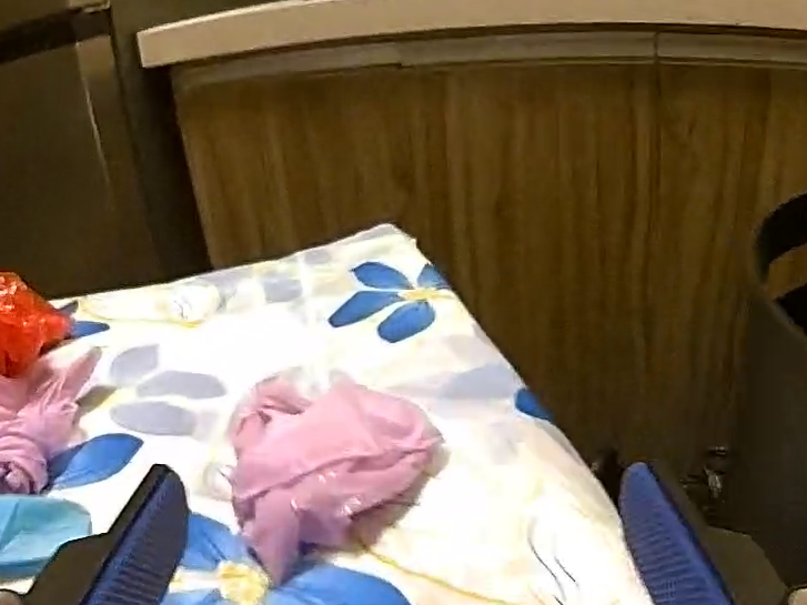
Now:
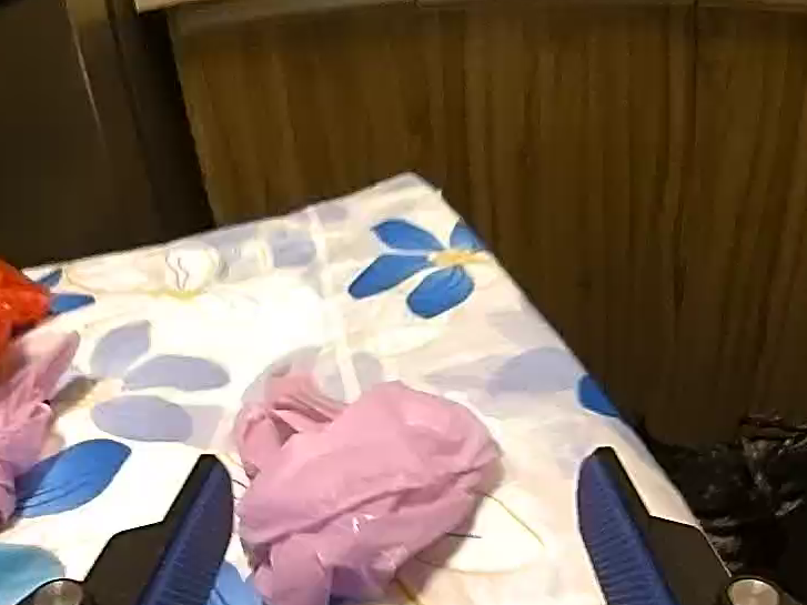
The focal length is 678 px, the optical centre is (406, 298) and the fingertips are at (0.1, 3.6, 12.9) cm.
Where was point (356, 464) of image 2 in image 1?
[322, 437]
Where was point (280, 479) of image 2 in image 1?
[261, 447]
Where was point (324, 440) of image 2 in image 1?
[297, 420]
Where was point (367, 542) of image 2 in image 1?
[329, 493]
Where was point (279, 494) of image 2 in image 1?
[261, 458]
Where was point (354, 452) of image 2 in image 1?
[320, 428]
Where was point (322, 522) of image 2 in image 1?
[294, 479]
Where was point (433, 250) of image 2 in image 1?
[403, 287]
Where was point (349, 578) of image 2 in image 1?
[314, 524]
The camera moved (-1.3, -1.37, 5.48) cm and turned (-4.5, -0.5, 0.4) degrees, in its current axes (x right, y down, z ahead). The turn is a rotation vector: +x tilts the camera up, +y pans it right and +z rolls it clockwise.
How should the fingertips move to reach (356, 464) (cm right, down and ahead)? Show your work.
Match in image 1: (322, 437)
Lens distortion: small
Without the rotation = (322, 437) rotated by (4.5, 0.5, -0.4) degrees = (330, 383)
Parallax in y = 383 − 464 = -81 px
Pixels from centre = 383 − 298 = 85 px
Depth = (focal length × move down − pixels from centre × move ahead) ÷ parallax = (678 × (-1.37) − 85 × 5.48) ÷ (-81) = (-928.86 − 465.8) ÷ (-81) = -1394.66 ÷ (-81) = 17.2 cm
Right of the camera ≈ -1.3 cm
Down from the camera ≈ 4.4 cm
From the fingertips = (right, down, depth) − fingertips = (-1.3, 4.4, 17.2) − (0.1, 3.6, 12.9) = (-1.4, 0.8, 4.3) cm
Is that point where the fingertips would close? no
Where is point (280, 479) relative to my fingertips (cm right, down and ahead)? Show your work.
Match in image 1: (261, 447)
Lens distortion: small
Without the rotation = (261, 447) rotated by (4.5, 0.5, -0.4) degrees = (270, 393)
Parallax in y = 393 − 479 = -86 px
Pixels from centre = 393 − 298 = 95 px
Depth = (focal length × move down − pixels from centre × move ahead) ÷ parallax = (678 × (-1.37) − 95 × 5.48) ÷ (-86) = (-928.86 − 520.6) ÷ (-86) = -1449.46 ÷ (-86) = 16.9 cm
Right of the camera ≈ -3.3 cm
Down from the camera ≈ 4.7 cm
From the fingertips = (right, down, depth) − fingertips = (-3.3, 4.7, 16.9) − (0.1, 3.6, 12.9) = (-3.4, 1.1, 4.0) cm
Is that point where the fingertips would close? no
